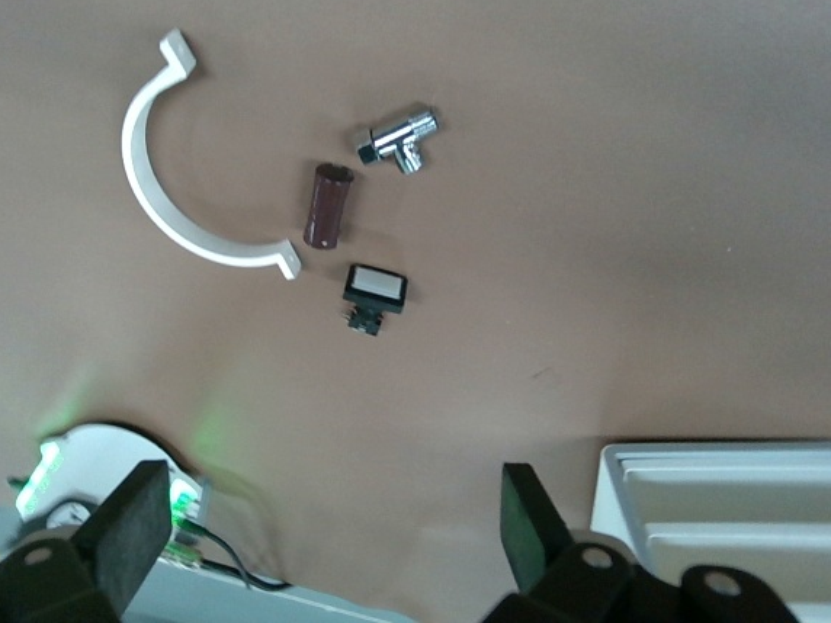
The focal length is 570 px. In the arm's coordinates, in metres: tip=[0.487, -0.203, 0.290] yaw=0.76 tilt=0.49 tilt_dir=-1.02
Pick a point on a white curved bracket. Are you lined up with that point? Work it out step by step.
White curved bracket: at (209, 246)
Going straight down, the gripper lands at: (396, 157)
Error right in the image ≈ -0.155 m
Error up in the image ≈ -0.082 m
Image right, in the arm's axes = (cos(yaw), sin(yaw)) = (cos(0.76), sin(0.76)) = (0.725, 0.689)
Image up, in the arm's axes = (-sin(yaw), cos(yaw)) = (-0.689, 0.725)
Move = error right · image right + error up · image up = -0.155 · (0.725, 0.689) + (-0.082) · (-0.689, 0.725) = (-0.056, -0.166) m
Target = tip + move = (0.487, -0.203) + (-0.056, -0.166) = (0.431, -0.369) m
Length of the move = √((-0.056)² + (-0.166)²) = 0.175 m
Lined up (within 0.02 m)? 0.175 ≥ 0.02, so no
